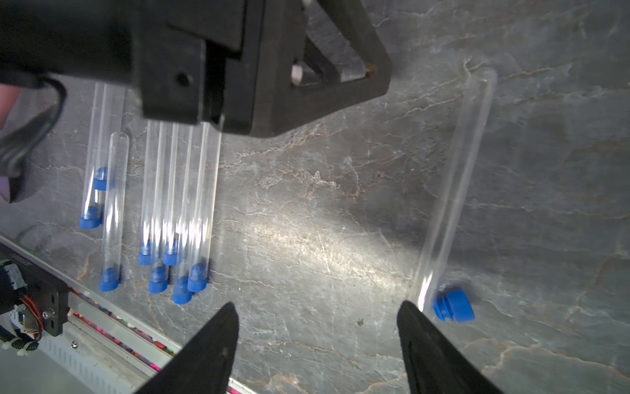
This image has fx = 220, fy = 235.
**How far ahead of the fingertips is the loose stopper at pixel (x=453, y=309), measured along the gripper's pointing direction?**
33 millimeters

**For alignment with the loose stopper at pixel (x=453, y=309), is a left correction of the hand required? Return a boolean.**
False

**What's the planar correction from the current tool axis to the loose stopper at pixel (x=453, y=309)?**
Right 87 millimeters and down 38 millimeters

